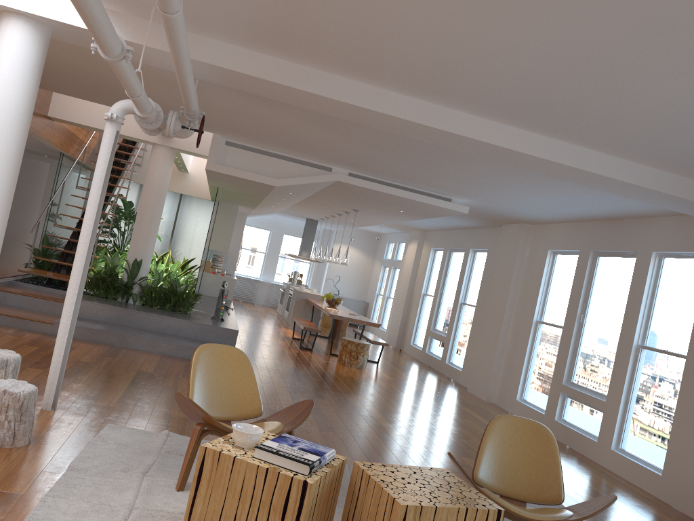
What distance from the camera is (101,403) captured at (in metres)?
4.70

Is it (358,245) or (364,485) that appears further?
(358,245)

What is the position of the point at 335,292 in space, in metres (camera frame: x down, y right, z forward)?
(0.90, -0.32, 17.19)

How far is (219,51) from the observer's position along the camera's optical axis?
4.20 m

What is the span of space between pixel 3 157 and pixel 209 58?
5.02 feet

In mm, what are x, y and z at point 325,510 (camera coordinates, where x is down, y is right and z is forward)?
(1166, -100, 2807)

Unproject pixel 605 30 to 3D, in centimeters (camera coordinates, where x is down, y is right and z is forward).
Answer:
(-109, 123, 285)

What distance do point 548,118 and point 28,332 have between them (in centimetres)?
583

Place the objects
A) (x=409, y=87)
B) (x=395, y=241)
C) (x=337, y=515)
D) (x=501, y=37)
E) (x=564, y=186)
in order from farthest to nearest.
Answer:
(x=395, y=241)
(x=564, y=186)
(x=409, y=87)
(x=337, y=515)
(x=501, y=37)

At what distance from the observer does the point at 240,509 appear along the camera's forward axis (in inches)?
103

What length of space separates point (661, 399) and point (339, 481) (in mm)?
4312

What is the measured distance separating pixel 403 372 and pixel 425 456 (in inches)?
187

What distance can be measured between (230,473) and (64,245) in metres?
9.31

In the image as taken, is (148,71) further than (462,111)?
Yes

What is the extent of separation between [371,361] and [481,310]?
207 centimetres

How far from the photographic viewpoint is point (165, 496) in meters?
3.29

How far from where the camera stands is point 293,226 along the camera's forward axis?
57.2 ft

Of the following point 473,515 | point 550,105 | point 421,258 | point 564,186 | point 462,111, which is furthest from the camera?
point 421,258

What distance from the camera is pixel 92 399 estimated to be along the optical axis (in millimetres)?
4742

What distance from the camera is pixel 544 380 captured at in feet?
25.9

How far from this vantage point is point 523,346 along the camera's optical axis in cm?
844

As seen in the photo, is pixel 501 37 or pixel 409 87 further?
pixel 409 87

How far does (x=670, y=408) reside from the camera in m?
5.75
